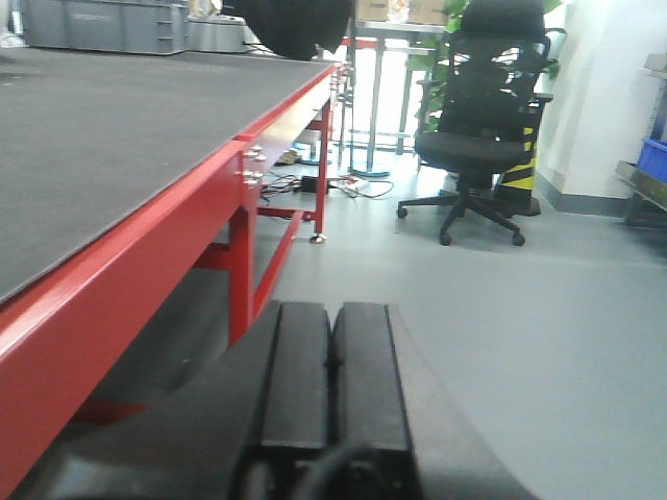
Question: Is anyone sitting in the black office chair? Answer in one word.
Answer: No

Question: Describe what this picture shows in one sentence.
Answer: A workspace with a long red-framed workbench with a dark top on the left, a black swivel chair on a grey floor in the background, and dark gripper fingers at the bottom.

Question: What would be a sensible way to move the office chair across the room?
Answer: Roll it on its casters

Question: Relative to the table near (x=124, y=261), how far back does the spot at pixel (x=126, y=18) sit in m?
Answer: Around 1.62 m

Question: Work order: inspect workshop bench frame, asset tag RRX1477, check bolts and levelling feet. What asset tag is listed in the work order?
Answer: RRX1477

